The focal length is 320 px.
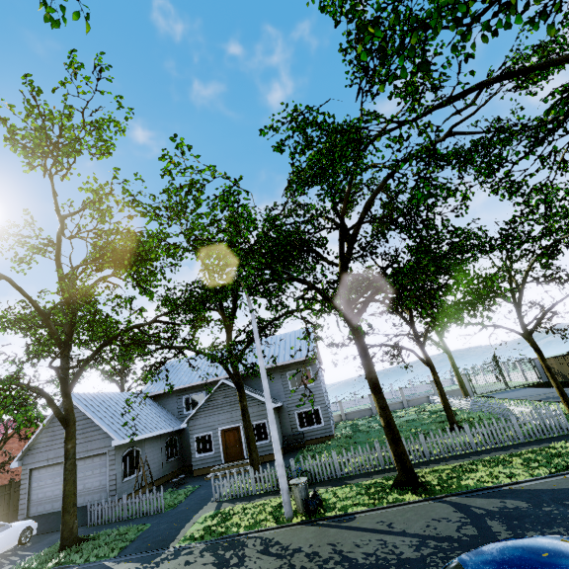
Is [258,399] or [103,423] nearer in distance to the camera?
[103,423]

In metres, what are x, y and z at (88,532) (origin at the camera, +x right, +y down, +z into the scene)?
(-8.93, 11.28, 14.43)

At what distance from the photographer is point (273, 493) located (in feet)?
46.8

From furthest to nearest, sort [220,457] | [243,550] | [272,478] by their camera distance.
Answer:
[220,457]
[272,478]
[243,550]

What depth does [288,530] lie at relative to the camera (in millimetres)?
10265

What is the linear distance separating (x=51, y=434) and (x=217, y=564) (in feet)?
51.9

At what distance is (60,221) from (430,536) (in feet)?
51.2

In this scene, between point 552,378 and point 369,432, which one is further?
point 369,432

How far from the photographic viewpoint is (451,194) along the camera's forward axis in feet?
26.4

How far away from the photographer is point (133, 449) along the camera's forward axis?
1978 centimetres

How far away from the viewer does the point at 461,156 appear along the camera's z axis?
9.42 metres

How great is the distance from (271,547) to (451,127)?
15.7m

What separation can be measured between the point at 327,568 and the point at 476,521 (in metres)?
4.02

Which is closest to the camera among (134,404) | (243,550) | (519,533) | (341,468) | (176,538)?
(519,533)

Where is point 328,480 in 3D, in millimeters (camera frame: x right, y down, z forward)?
(1948, 8774, 14362)

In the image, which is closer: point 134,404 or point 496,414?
point 496,414

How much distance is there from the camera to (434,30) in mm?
2591

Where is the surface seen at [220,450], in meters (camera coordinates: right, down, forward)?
(-4.42, 11.47, 21.95)

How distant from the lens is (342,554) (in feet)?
26.5

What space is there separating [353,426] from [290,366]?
926cm

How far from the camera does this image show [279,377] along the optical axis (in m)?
25.8

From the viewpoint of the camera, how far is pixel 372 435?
73.6 ft

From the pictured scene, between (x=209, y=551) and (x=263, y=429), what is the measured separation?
40.1ft
